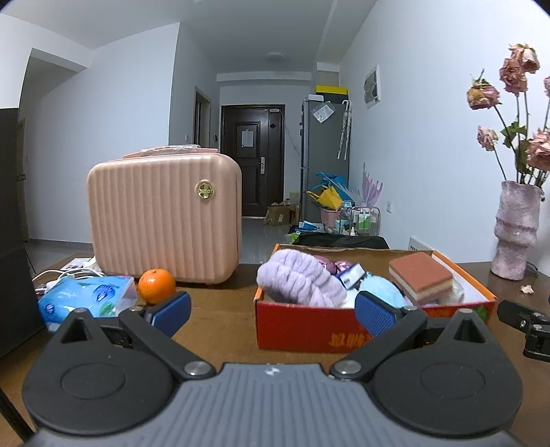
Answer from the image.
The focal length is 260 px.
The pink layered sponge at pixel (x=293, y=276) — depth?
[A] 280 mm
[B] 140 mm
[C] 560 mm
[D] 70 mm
[A]
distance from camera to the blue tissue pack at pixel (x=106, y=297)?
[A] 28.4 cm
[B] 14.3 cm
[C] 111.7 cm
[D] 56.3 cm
[A]
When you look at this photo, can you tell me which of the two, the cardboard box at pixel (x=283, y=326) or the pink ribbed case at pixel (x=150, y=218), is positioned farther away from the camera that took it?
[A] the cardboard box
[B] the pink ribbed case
[B]
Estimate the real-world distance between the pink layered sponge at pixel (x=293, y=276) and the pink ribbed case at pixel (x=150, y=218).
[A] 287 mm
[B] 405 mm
[A]
